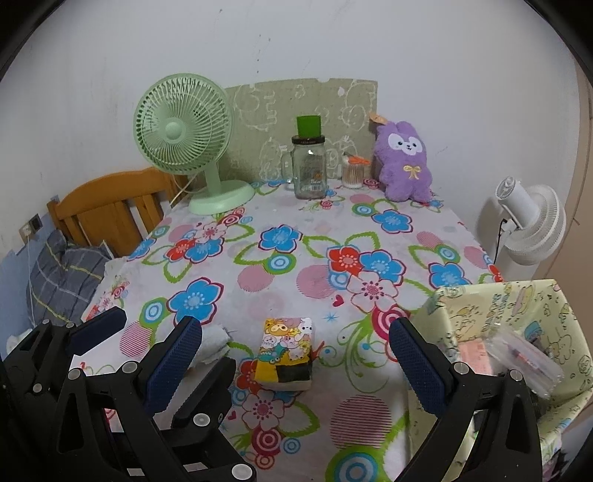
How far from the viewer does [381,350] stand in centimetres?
21.6

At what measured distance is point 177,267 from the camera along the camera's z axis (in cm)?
35.2

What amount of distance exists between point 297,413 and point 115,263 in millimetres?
682

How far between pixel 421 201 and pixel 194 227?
516mm

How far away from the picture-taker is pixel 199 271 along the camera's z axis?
34.0 cm

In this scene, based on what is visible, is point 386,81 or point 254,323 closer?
point 254,323

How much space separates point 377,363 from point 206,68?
2.326ft

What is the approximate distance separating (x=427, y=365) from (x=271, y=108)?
0.61 metres

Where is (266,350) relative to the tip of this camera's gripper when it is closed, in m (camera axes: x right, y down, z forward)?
(-0.028, 0.055, 0.076)

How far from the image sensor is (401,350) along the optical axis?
94 mm

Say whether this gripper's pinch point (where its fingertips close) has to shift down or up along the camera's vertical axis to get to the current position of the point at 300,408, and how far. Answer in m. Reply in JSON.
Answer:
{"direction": "down", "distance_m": 0.106}

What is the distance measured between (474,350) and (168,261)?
0.45m

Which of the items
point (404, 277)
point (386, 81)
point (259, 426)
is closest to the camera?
point (259, 426)

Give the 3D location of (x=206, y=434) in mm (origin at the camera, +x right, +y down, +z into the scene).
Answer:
(-29, 61, 55)

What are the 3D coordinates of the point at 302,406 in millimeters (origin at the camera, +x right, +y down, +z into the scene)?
(7, 141, 178)

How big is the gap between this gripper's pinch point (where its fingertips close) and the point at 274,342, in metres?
0.10

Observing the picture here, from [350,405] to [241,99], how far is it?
0.65 meters

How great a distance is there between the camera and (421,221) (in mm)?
407

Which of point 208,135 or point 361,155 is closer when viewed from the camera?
point 208,135

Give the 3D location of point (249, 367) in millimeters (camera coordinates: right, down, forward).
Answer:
(-47, 118, 215)

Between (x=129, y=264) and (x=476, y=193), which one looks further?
(x=476, y=193)

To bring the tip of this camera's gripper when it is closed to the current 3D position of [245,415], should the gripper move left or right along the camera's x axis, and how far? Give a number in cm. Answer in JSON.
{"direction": "left", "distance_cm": 4.7}

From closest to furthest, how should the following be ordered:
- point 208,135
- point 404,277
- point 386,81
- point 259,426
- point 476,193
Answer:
1. point 259,426
2. point 404,277
3. point 208,135
4. point 386,81
5. point 476,193

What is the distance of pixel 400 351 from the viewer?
9.5 centimetres

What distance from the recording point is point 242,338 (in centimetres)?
24.4

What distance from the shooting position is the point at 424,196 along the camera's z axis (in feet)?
1.50

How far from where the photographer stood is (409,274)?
29.9 cm
